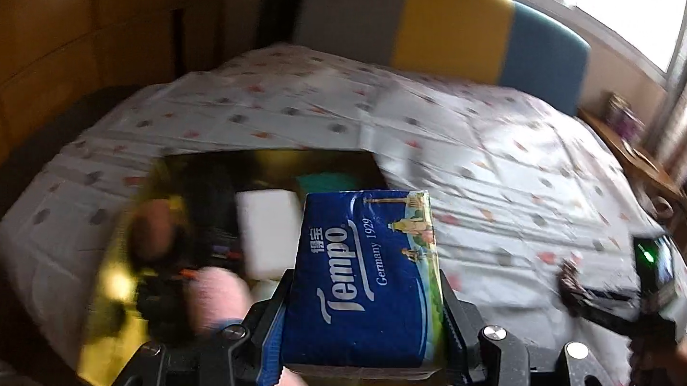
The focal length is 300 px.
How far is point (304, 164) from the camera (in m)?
0.35
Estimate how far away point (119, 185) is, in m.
0.31
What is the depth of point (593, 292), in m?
0.28
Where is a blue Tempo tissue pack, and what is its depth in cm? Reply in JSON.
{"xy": [365, 309], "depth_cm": 8.7}
